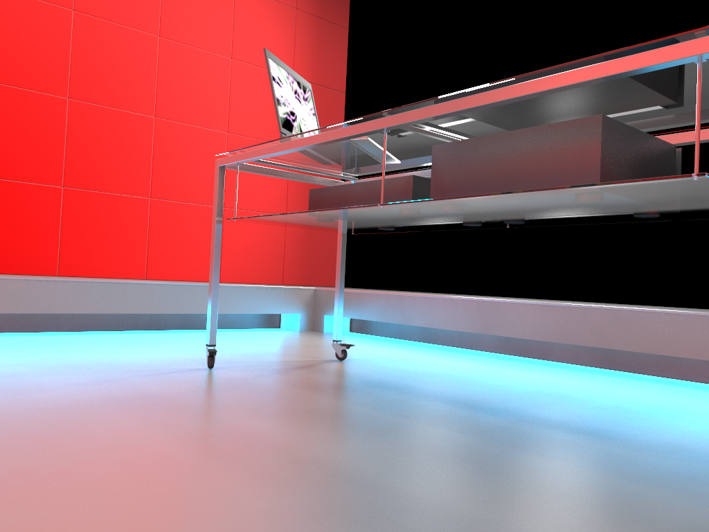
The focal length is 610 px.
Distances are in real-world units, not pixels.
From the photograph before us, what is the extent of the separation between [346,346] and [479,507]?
147 centimetres

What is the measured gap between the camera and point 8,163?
326cm

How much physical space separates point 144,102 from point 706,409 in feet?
10.9

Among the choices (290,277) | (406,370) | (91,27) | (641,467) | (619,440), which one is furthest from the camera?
(290,277)

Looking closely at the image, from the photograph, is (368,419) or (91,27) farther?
(91,27)

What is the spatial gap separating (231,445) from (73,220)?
281 centimetres

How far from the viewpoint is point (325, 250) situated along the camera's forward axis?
4641 mm

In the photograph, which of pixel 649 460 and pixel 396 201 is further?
pixel 396 201

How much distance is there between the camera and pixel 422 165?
199 centimetres

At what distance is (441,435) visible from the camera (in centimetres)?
123

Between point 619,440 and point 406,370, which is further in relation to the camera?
point 406,370

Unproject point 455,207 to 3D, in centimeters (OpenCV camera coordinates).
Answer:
(22, -13, 137)

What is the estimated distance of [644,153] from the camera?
4.17 feet

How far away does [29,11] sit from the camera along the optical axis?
3.31 metres

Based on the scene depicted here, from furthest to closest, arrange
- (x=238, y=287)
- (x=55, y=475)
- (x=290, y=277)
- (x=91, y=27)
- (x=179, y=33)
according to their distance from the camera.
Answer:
(x=290, y=277) → (x=179, y=33) → (x=91, y=27) → (x=238, y=287) → (x=55, y=475)

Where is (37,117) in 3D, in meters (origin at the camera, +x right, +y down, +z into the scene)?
(-1.73, -0.81, 3.34)

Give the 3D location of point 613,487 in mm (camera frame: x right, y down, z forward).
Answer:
(403, 344, 954)

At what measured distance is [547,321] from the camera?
242 centimetres

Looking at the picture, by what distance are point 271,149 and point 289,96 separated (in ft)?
0.86

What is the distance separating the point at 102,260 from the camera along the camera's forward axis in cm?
357

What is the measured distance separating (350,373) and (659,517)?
1.25m

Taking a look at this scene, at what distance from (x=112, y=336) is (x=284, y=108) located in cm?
152

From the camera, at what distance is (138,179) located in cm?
371
